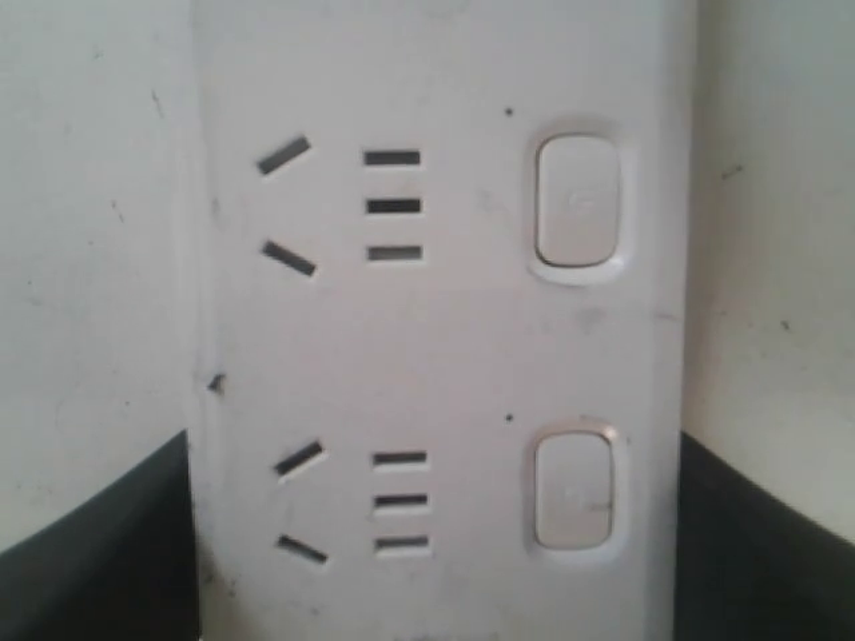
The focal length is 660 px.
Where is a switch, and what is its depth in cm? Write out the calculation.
Position in the image: (577, 166)
Edge pixels: (577, 135), (577, 266)
Span in the image = 266 − 135 = 131 px
Physical span ≈ 1.6 cm
Distance from the camera = focal length × physical span / span in the image = 660 × 1.6 / 131 = 8.1 cm
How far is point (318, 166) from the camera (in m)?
0.08
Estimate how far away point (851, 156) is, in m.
0.11
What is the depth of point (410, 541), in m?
0.08
